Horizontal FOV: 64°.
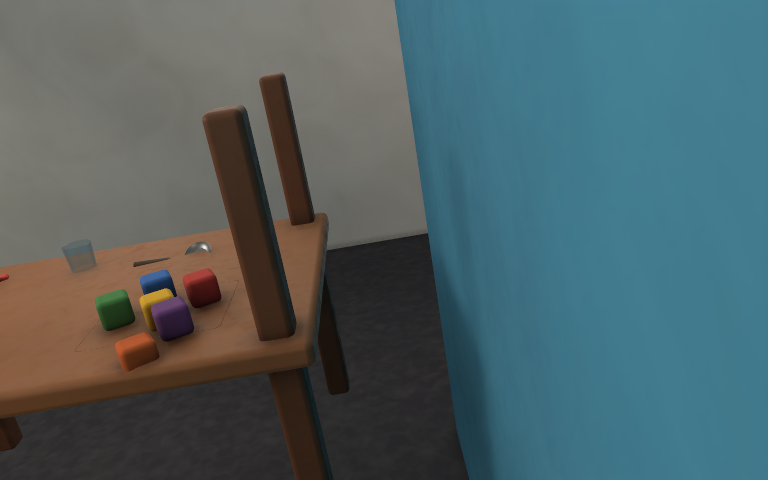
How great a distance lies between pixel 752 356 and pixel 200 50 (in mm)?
3228

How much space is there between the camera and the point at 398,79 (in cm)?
319.2

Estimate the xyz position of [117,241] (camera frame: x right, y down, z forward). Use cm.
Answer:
(-146.5, 0.8, 340.3)

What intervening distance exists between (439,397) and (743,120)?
1911 millimetres

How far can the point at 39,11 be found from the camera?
2.995m

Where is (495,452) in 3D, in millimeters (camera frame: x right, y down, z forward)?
(171, 326, 950)

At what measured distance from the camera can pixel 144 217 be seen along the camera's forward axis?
3366 mm

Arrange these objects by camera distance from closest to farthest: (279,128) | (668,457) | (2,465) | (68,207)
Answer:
(668,457)
(279,128)
(2,465)
(68,207)

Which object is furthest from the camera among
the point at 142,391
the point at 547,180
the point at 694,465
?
the point at 142,391

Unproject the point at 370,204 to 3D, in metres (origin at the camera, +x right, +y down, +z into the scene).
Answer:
(-0.074, -0.195, 3.409)

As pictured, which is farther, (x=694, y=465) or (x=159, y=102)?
(x=159, y=102)

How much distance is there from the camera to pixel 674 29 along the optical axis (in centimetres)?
21.3

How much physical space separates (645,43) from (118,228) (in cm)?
350.4

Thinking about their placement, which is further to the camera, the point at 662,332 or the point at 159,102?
the point at 159,102

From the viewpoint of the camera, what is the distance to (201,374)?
822mm

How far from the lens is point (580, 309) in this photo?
14.94 inches

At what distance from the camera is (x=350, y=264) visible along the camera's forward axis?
10.593 feet

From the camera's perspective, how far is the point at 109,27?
303.6 cm

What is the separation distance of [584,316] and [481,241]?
1.179 feet

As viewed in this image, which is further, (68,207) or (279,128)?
(68,207)

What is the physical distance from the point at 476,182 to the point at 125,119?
2930mm

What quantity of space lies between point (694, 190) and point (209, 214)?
3.337m

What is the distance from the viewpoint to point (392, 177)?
3365 millimetres
